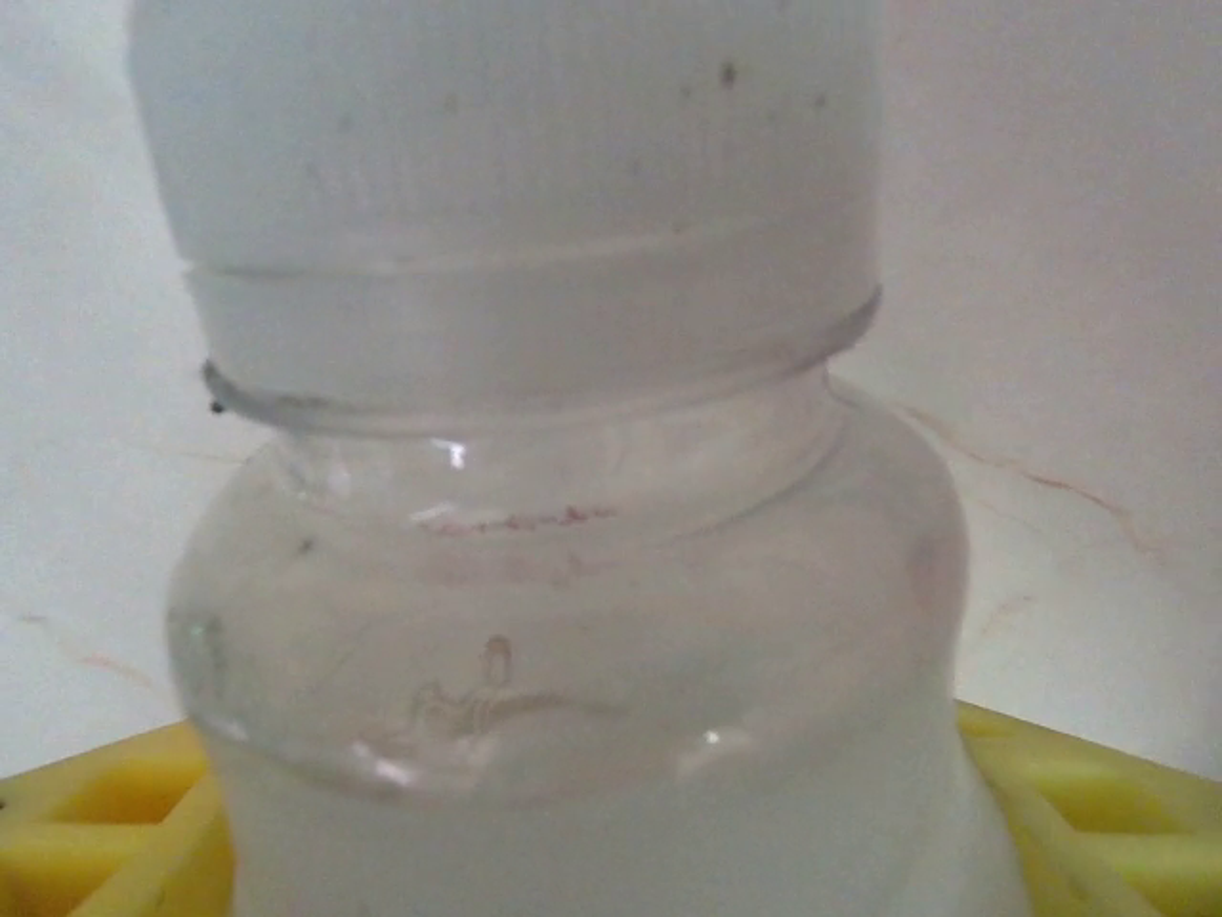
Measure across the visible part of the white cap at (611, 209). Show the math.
Real size ≈ 10.5 cm
Edges: (167, 209), (873, 209)
Size in the image = 873 − 167 = 706 px
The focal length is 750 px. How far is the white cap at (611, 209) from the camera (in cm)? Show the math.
Distance = focal length × real size ÷ size in the image = 750 × 10.5 ÷ 706 = 11.2 cm
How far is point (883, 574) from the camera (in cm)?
11.6
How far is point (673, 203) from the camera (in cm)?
10.8
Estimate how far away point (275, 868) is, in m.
0.066
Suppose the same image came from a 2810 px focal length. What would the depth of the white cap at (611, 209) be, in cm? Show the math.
Distance = focal length × real size ÷ size in the image = 2810 × 10.5 ÷ 706 = 41.8 cm
